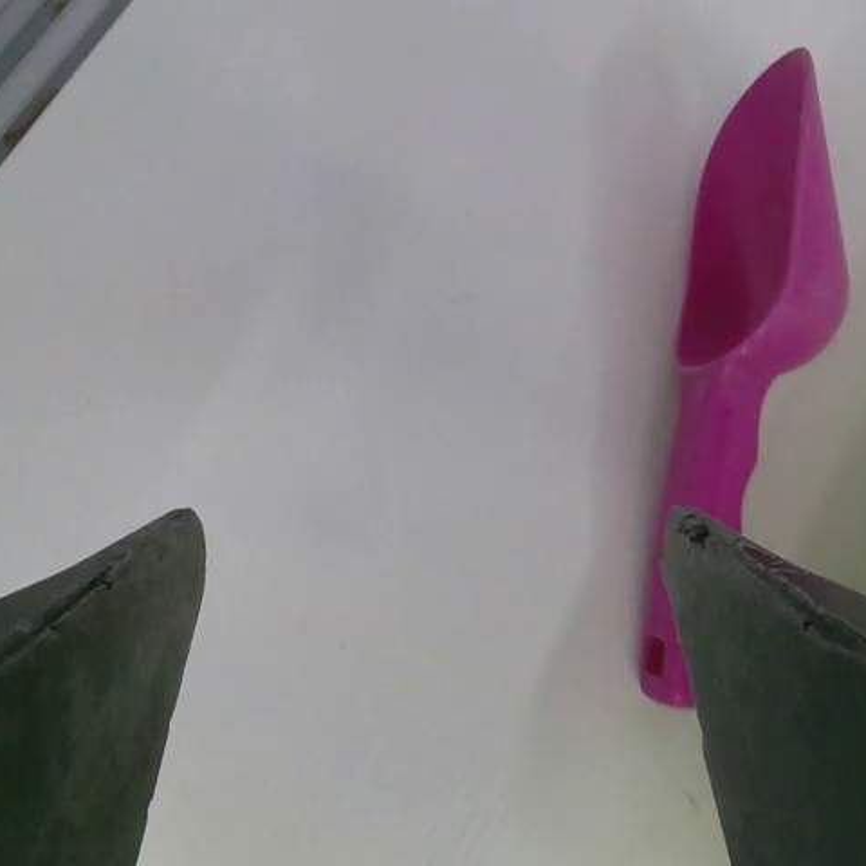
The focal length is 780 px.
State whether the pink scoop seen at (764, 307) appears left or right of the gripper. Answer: Right, no doubt.
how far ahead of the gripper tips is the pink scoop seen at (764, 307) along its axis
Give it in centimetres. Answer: Something like 11.0 centimetres.
